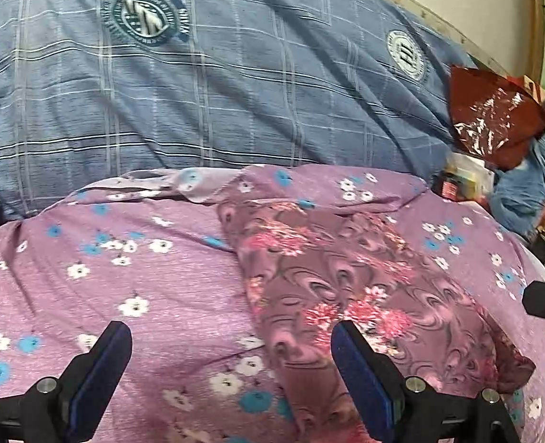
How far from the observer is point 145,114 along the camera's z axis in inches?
14.18

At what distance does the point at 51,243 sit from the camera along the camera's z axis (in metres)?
0.266

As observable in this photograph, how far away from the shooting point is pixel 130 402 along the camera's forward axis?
0.477 ft

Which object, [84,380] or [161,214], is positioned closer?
[84,380]

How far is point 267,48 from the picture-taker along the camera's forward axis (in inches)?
16.19

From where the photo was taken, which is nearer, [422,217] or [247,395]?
[247,395]

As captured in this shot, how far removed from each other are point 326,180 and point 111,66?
1.161 ft

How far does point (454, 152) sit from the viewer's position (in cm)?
60.3

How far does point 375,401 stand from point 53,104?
0.457m

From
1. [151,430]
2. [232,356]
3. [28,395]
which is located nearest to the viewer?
[28,395]

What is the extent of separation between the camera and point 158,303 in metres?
0.221

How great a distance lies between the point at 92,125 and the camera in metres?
0.331

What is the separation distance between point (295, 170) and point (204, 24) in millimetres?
270

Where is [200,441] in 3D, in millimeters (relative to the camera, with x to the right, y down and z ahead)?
(-40, 135, 139)

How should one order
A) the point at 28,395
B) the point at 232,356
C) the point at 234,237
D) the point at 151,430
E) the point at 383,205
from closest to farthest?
the point at 28,395
the point at 151,430
the point at 232,356
the point at 234,237
the point at 383,205

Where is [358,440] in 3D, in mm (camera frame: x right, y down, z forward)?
(52, 116, 122)

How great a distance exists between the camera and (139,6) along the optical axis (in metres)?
0.320

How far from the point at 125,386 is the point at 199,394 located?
0.162ft

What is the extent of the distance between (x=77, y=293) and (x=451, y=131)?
2.624 feet

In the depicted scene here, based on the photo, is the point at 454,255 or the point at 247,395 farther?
the point at 454,255

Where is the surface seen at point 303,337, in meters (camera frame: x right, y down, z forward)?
(0.022, 0.075, 0.182)

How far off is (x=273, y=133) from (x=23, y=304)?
0.401 m

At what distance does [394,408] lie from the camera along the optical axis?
2.45 inches
